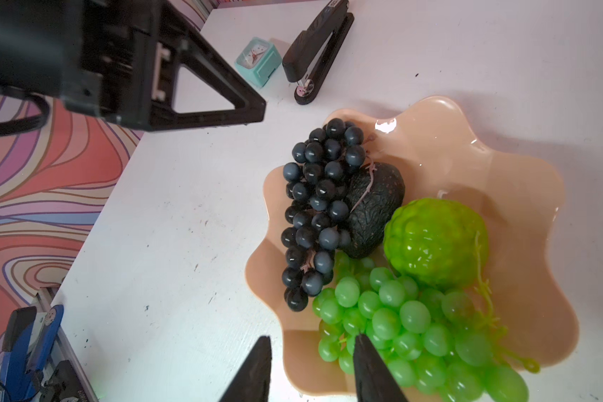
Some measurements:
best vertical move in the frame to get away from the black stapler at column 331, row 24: down
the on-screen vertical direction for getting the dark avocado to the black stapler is up
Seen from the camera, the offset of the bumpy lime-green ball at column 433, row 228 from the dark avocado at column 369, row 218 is 3 cm to the right, 1 cm down and 5 cm back.
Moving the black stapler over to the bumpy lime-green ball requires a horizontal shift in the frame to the right.
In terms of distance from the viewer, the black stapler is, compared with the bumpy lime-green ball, farther.
